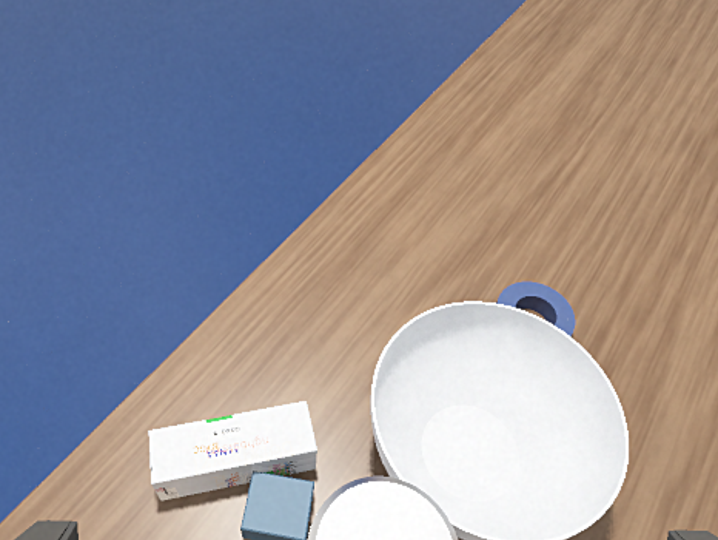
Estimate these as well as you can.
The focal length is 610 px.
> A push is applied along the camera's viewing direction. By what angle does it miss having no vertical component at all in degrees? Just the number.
54
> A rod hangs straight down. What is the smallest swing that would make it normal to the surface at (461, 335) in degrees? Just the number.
68
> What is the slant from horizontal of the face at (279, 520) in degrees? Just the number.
0
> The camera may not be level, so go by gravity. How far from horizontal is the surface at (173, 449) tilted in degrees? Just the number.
0
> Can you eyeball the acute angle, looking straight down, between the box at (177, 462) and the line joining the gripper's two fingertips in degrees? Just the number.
12
